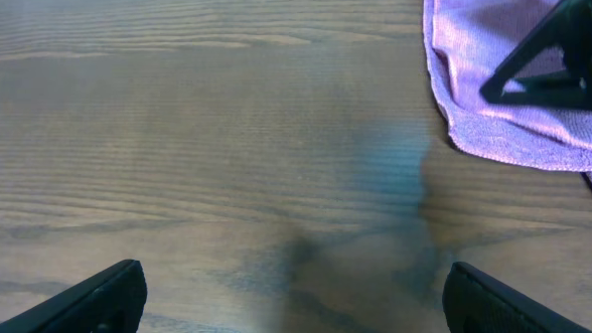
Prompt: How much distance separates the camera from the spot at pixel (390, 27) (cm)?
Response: Roughly 30.6 cm

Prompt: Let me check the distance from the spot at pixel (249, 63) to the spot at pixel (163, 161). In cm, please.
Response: Roughly 12.0 cm

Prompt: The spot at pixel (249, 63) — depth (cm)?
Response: Roughly 30.5 cm

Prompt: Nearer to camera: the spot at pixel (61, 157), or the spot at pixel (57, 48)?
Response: The spot at pixel (61, 157)

